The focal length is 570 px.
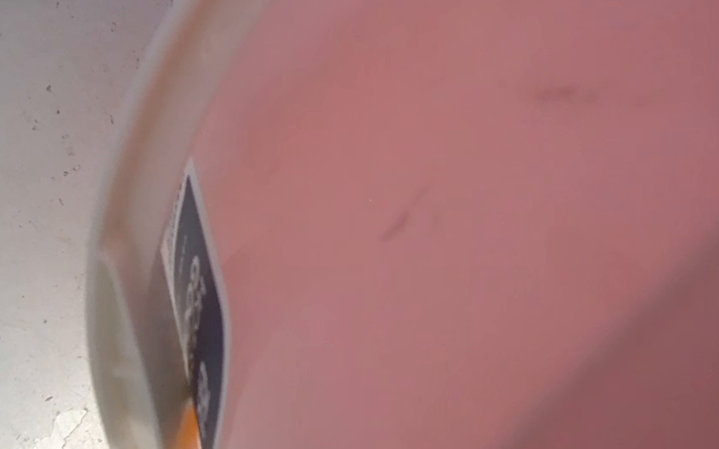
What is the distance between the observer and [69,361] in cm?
23.7

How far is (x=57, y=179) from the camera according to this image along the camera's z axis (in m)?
0.228

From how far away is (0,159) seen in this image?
21.5 cm

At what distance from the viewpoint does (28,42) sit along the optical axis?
217 millimetres

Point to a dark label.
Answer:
(202, 313)

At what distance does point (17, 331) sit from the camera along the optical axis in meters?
0.224

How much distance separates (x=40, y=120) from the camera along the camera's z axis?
0.728ft

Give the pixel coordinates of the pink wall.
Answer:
(614, 191)
